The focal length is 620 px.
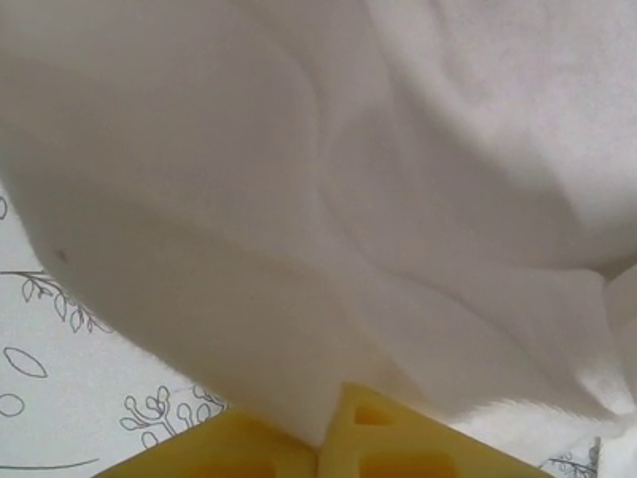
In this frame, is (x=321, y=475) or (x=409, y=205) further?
(x=409, y=205)

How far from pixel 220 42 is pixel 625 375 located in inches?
6.20

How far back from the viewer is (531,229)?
0.172 m

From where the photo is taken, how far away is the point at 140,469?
0.227 feet

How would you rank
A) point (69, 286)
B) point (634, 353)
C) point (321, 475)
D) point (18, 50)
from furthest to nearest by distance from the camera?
point (634, 353)
point (69, 286)
point (18, 50)
point (321, 475)

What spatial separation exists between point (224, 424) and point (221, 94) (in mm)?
71

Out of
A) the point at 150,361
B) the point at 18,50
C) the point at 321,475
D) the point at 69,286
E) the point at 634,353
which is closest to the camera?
the point at 321,475

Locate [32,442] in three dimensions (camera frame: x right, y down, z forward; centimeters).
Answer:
(-6.7, 4.7, 14.7)

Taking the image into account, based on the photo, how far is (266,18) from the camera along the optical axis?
12.6 cm

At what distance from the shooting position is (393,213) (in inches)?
6.04

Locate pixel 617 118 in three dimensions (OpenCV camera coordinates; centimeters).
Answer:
(8.1, -3.3, 16.8)

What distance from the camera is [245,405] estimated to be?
83 mm

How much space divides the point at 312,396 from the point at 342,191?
71 mm

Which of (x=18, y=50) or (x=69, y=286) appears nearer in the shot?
(x=18, y=50)

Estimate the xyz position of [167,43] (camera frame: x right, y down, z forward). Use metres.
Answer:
(-0.030, -0.039, 0.119)

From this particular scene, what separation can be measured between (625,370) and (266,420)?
15.4 centimetres

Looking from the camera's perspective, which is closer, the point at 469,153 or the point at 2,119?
the point at 2,119

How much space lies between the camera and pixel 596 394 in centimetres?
19.6

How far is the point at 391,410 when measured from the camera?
8.3 cm

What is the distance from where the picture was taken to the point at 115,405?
0.150 m

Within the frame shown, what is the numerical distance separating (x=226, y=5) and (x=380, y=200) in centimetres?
5.9

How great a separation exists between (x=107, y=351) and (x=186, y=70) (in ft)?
0.222

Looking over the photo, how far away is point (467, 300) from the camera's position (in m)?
0.172
